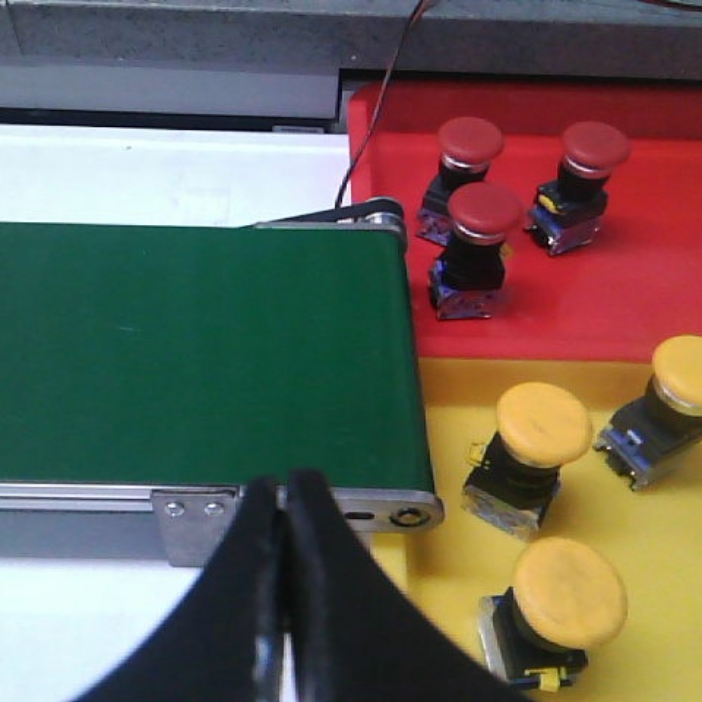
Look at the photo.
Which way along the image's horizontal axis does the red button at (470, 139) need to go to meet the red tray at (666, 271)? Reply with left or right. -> Right.
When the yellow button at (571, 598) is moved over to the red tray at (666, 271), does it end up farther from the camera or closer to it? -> Farther.
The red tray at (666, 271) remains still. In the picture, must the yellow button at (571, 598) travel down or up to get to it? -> Up.
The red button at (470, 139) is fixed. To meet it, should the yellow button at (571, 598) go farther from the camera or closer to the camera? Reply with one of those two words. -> Farther.
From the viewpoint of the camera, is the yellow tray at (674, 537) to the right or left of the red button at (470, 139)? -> Right.
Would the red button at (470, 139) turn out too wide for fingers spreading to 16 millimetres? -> Yes.
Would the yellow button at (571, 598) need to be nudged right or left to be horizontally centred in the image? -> Left.
